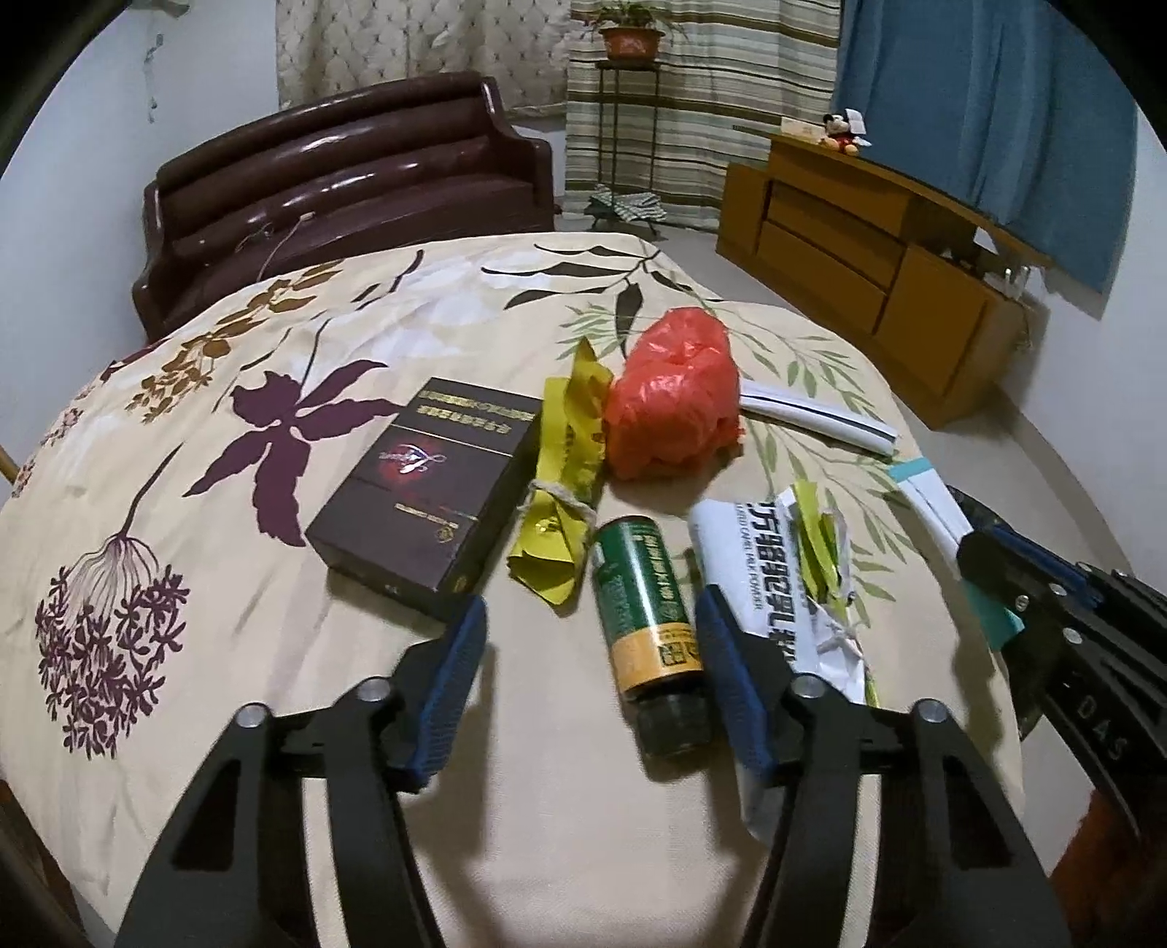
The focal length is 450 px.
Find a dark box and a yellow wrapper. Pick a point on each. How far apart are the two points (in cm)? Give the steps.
Dark box: pixel (419, 515), depth ≈ 13.2 cm
Yellow wrapper: pixel (548, 554), depth ≈ 13.7 cm
Offset across the image ≈ 4.2 cm
Depth offset = 13.7 − 13.2 = 0.5 cm
Total distance = √(offset across the image² + depth offset²) = √(4.2² + 0.5²) = 4.2 cm
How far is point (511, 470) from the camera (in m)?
0.149
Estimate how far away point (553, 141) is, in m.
1.959
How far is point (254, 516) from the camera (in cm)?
15.3
